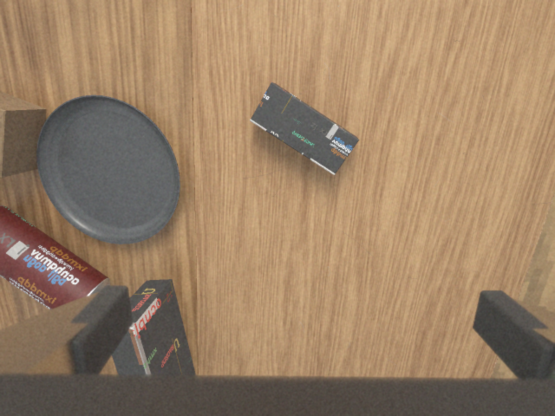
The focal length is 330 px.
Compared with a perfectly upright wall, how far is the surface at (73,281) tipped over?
31°.
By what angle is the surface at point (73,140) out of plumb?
90°.
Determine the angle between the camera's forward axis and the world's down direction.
20°.
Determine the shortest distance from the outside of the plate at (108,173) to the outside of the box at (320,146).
0.077 m.
